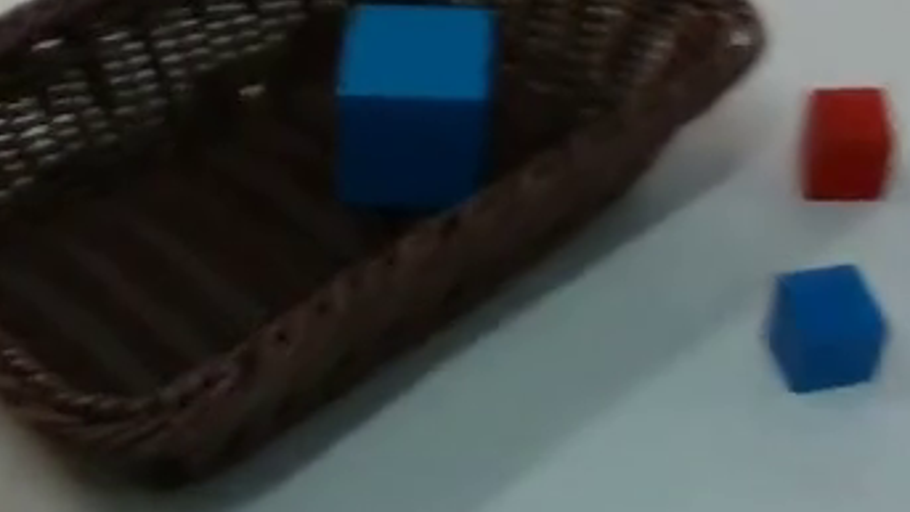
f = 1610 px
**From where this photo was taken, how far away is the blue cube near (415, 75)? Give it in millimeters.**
543mm

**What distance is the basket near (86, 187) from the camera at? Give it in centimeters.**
59.5cm

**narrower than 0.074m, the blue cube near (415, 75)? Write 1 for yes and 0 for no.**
1

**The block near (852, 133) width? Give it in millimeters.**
32mm

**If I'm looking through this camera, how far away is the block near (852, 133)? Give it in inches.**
22.7in

